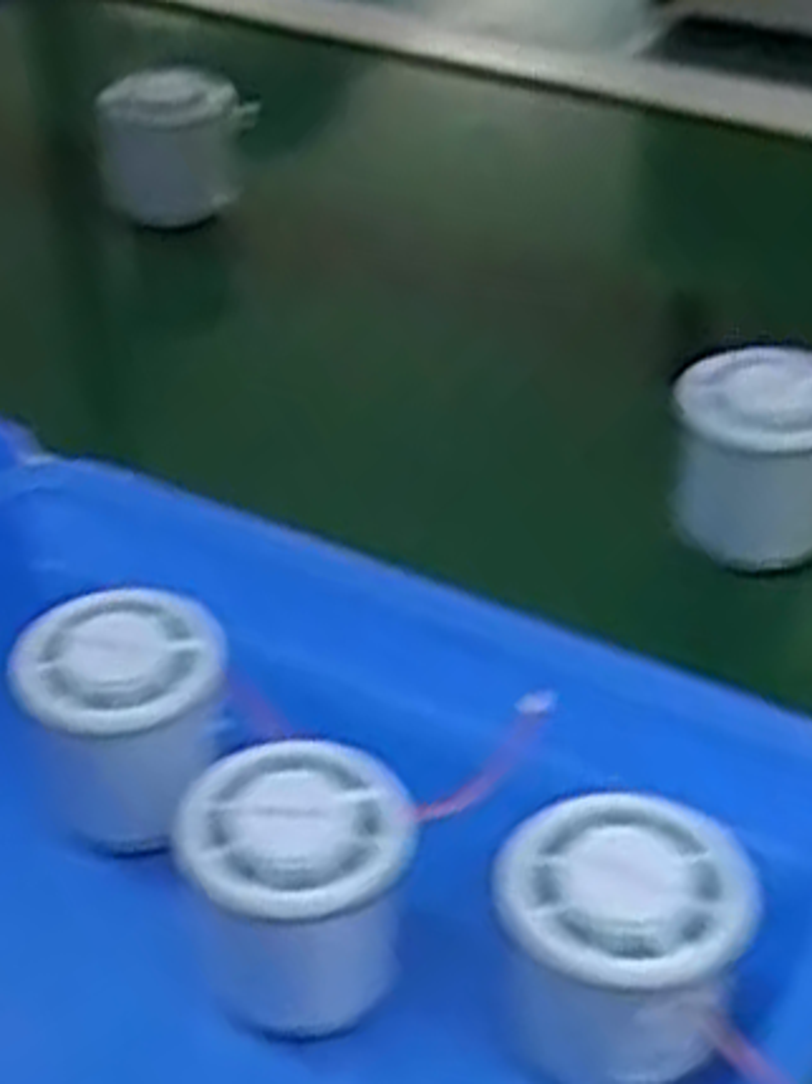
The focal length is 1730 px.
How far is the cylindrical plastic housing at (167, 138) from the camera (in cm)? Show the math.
Endpoints: (94, 107), (259, 107)
True size ≈ 7.9 cm
Size in the image = 259 - 94 = 165 px
Distance = focal length * true size / size in the image = 1730 * 7.9 / 165 = 82.8 cm
